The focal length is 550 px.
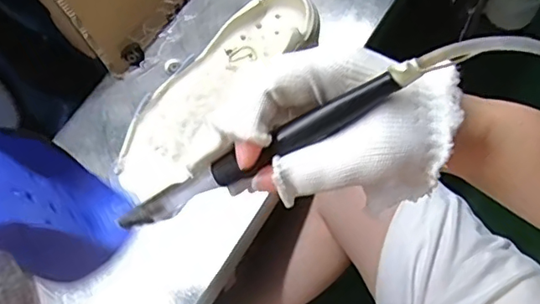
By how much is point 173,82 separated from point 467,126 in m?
0.388

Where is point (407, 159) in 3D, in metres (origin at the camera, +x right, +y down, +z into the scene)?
(0.064, 0.003, 0.254)

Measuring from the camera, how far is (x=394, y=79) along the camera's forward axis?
0.809ft

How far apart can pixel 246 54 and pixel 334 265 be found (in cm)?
26.3

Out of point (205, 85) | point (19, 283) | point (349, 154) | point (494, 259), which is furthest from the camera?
point (205, 85)

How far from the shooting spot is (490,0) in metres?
0.762

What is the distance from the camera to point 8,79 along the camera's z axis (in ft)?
2.238

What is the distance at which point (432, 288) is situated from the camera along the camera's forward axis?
547 millimetres

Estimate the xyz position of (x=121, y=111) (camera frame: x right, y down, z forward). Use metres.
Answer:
(-0.166, -0.045, 0.610)

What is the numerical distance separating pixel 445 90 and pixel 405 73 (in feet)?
0.091

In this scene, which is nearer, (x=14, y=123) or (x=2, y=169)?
(x=2, y=169)

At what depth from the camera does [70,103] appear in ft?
2.164

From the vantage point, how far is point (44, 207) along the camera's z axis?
0.305 m

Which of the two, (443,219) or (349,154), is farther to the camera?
(443,219)

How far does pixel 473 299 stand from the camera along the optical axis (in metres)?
0.493

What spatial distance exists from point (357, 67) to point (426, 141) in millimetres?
48

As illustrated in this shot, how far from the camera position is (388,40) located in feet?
2.257

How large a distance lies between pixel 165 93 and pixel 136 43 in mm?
75

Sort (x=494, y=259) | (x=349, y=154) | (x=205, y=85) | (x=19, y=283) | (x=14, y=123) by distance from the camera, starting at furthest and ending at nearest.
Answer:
1. (x=14, y=123)
2. (x=205, y=85)
3. (x=494, y=259)
4. (x=19, y=283)
5. (x=349, y=154)

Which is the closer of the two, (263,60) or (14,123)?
(263,60)

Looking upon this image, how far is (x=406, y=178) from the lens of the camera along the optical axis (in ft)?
0.866

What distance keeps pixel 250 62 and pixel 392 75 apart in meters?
0.358

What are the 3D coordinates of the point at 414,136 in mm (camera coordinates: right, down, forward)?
(67, -7, 253)
